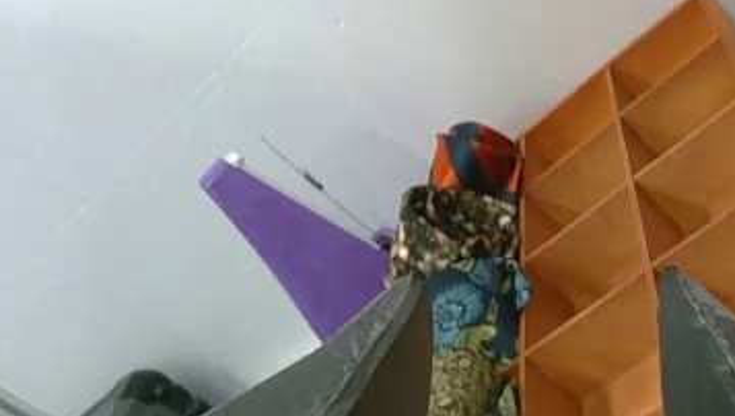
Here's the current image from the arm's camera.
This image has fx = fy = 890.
Input: What's the depth to the surface at <468, 7>?
Output: Roughly 65.2 cm
Input: Camera-to-surface at <274, 248> range?
Output: Roughly 64.9 cm
Input: Estimate depth: the surface at <703, 404>.
Output: Roughly 10.4 cm
Input: is the camera less than 20 cm away from the surface at <262, 414>
Return a boolean.
Output: True
Input: What's the range from the camera to the surface at <628, 9>?
Output: Roughly 61.8 cm
Input: How far from the camera would you say the surface at <575, 159> is?
Output: Roughly 56.6 cm
